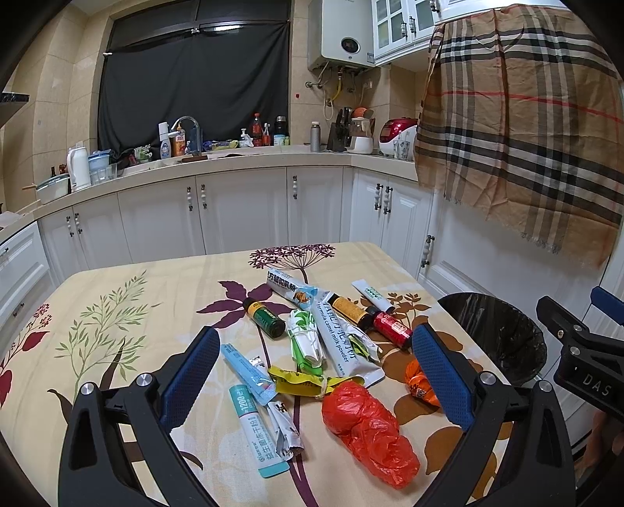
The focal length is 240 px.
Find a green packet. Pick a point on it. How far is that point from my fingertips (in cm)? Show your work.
Where the fingertips would meet: pixel (314, 324), depth ≈ 13.1 cm
Green packet: pixel (306, 343), depth ≈ 23.1 cm
Forward = object depth − fingertip depth = 23.1 − 13.1 = 10.0 cm
Right of the fingertips ≈ -0.8 cm
Down from the fingertips ≈ 4.8 cm
Straight-line distance = √(forward² + right² + down²) = √(10.0² + (-0.8)² + 4.8²) = 11.1 cm
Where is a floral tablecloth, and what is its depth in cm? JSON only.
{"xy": [116, 312], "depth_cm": 27.5}
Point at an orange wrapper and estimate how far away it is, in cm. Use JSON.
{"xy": [419, 383], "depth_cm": 18.3}
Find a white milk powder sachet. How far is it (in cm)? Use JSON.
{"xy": [343, 346], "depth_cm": 22.6}
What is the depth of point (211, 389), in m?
0.196
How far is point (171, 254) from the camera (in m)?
1.065
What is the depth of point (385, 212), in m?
0.941
